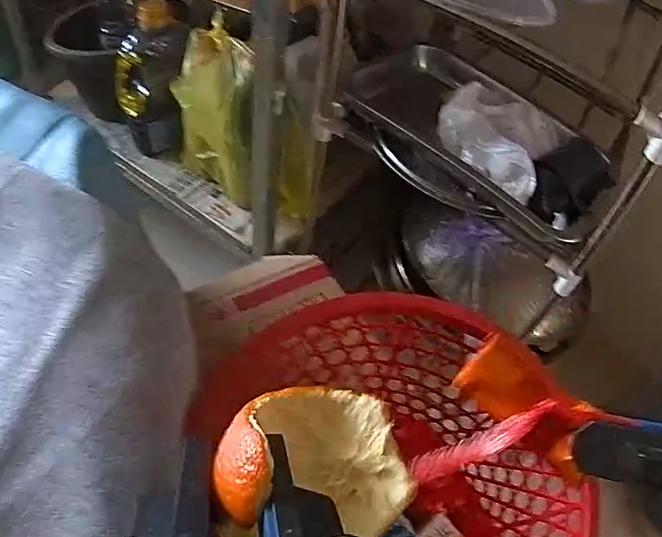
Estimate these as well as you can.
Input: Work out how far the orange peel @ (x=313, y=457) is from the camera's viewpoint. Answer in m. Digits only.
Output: 0.12
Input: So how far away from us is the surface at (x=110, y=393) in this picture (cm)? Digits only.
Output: 19
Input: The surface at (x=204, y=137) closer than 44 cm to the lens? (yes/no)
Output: no
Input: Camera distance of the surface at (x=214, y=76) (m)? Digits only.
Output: 0.65
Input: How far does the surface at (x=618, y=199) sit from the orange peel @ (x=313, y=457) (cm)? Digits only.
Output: 41
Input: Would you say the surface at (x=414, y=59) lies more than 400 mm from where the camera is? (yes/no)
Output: yes
